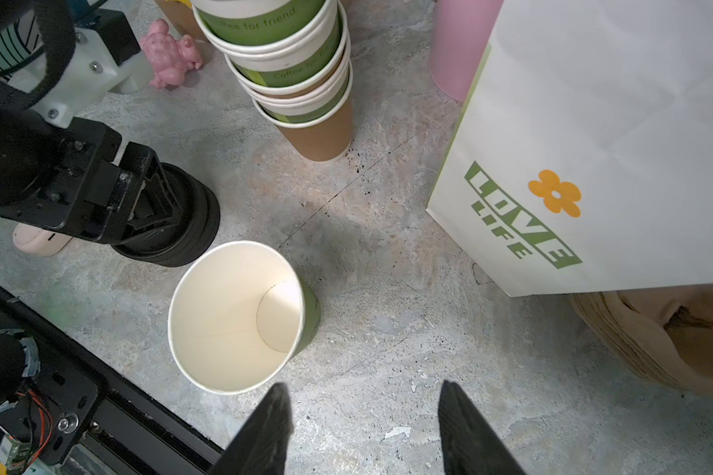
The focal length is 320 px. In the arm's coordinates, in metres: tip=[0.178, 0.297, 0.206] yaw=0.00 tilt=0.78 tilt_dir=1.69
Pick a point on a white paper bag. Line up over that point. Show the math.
White paper bag: at (635, 92)
Where the gripper would land: (385, 350)
Error right in the image ≈ 0.080 m
Error up in the image ≈ 0.077 m
Image right, in the arm's axes = (cos(yaw), sin(yaw)) = (cos(0.00), sin(0.00)) = (1.000, 0.000)
Image up, in the arm's axes = (-sin(yaw), cos(yaw)) = (0.000, 1.000)
Move = error right × image right + error up × image up = 0.080 × (1.000, 0.000) + 0.077 × (0.000, 1.000) = (0.080, 0.077) m
Target = tip + move = (0.178, 0.297) + (0.080, 0.077) = (0.258, 0.374) m
Length of the move = √(0.080² + 0.077²) = 0.111 m
Lined up before the move (within 0.02 m)? 0.111 ≥ 0.02, so no
